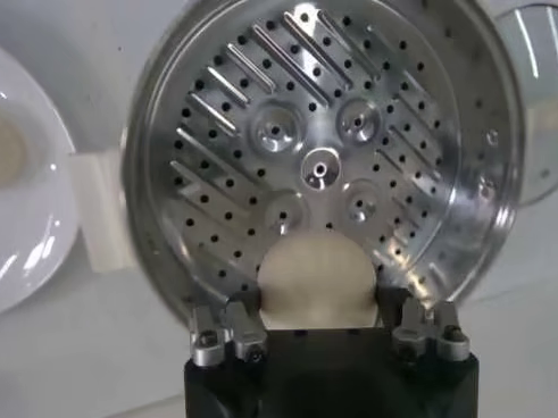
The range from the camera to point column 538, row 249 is 23.6 inches.
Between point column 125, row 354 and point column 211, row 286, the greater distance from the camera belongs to point column 125, row 354.
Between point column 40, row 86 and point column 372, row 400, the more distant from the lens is point column 40, row 86.
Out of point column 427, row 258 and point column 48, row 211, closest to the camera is point column 427, row 258.
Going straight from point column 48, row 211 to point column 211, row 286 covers 8.7 inches.
